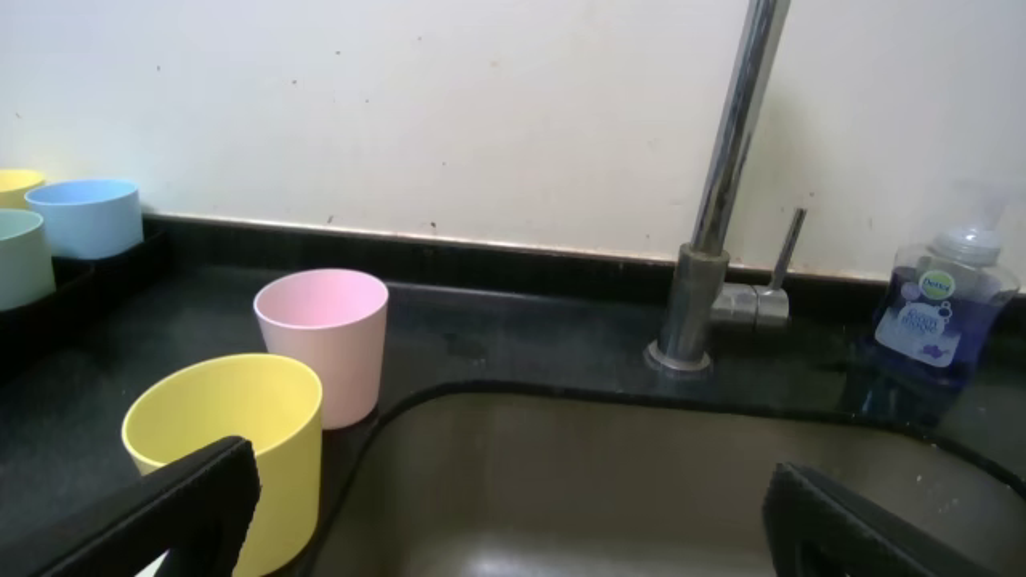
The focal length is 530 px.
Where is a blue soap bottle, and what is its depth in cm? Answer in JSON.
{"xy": [940, 305], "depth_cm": 40.9}
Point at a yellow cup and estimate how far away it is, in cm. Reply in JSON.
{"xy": [289, 478], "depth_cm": 22.0}
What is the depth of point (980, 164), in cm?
45.1
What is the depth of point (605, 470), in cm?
40.6
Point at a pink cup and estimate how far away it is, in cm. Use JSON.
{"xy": [323, 347], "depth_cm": 29.2}
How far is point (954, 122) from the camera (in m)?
0.438
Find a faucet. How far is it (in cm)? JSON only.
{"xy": [723, 209], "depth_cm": 37.2}
